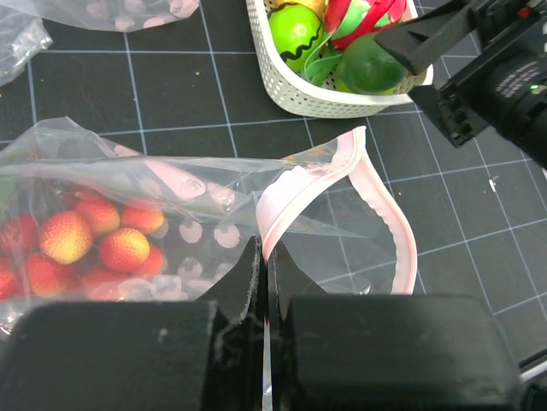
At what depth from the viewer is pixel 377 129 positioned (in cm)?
50.0

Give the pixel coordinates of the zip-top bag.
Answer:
[184, 193]

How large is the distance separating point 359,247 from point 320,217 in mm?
62

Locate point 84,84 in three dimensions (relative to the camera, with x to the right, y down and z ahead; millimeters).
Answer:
(-216, -139, 377)

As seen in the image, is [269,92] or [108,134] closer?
[108,134]

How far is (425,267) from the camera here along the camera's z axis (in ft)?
1.500

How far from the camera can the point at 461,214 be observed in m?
0.506

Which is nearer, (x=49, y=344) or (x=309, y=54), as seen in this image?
(x=49, y=344)

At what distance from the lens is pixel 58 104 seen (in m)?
0.362

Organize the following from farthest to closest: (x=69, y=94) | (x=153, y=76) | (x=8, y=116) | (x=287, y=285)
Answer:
(x=153, y=76) → (x=69, y=94) → (x=8, y=116) → (x=287, y=285)

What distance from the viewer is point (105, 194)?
0.322 m

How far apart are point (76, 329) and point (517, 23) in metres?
0.332

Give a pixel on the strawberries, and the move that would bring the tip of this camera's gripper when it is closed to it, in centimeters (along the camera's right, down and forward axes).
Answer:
(81,248), offset (-17.6, 2.0, 16.0)

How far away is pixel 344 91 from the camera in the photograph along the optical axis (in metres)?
0.434

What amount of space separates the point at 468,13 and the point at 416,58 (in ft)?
0.147

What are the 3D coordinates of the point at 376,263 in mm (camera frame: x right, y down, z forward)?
(128, 70, 421)

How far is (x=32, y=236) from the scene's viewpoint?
0.302 m

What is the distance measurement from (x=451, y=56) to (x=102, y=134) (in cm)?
60.2

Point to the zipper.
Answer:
[386, 218]

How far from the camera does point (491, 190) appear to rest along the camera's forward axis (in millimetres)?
543
